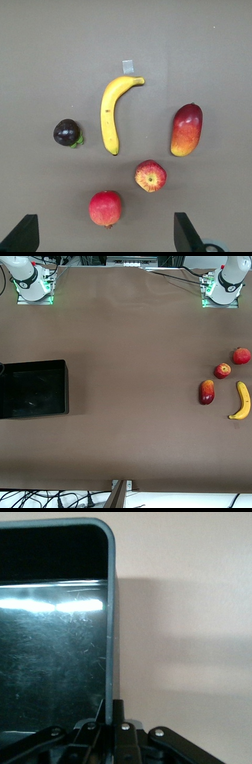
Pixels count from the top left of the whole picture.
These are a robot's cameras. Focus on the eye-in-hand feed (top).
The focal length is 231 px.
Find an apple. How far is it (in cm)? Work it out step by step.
Location: (150, 175)
Opposite edges: (139, 164), (161, 187)
Size in the image = √((161 - 139)² + (187 - 164)²) = 32 px
Real size ≈ 7.1 cm
Depth = focal length · real size / size in the image = 231 · 7.1 / 32 = 51.3 cm
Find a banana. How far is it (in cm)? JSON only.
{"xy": [108, 111], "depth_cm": 51.8}
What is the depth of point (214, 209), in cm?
56.4
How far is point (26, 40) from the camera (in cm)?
54.7
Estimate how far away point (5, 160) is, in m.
0.58
